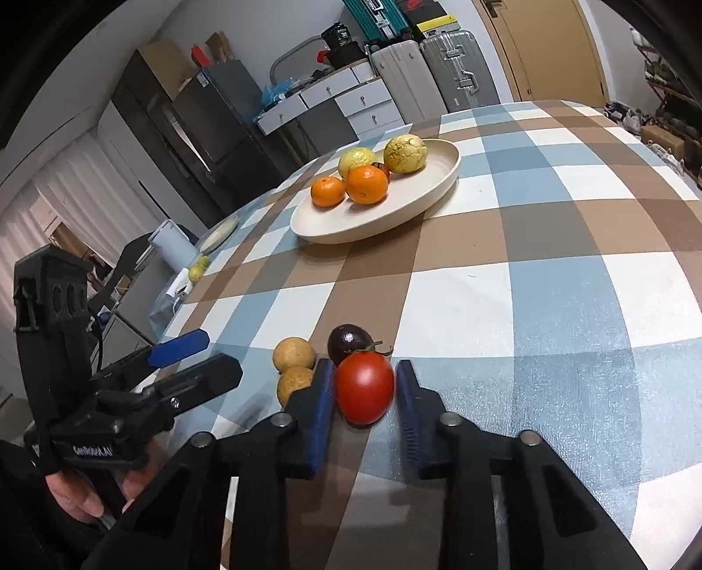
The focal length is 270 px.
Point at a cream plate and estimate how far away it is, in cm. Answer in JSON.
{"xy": [406, 193], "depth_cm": 25.7}
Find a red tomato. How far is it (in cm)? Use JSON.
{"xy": [364, 375], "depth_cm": 11.5}
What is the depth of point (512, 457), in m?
0.063
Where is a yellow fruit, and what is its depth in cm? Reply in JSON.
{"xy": [406, 151], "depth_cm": 25.7}
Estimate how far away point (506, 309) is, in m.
0.130
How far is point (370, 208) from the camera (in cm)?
26.7
